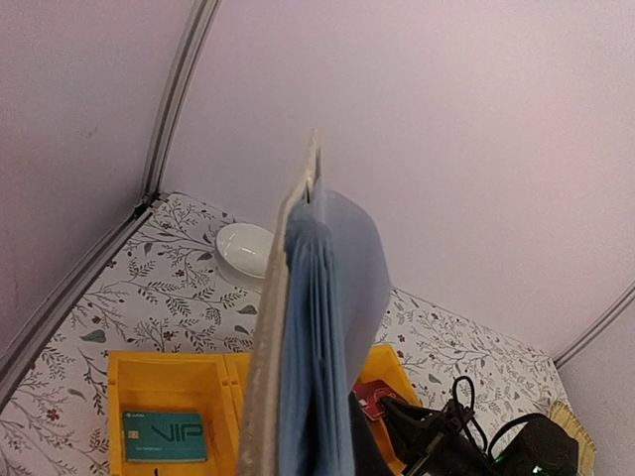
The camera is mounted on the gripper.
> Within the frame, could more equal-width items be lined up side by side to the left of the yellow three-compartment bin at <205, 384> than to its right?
no
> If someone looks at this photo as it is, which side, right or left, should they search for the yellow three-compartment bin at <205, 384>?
left
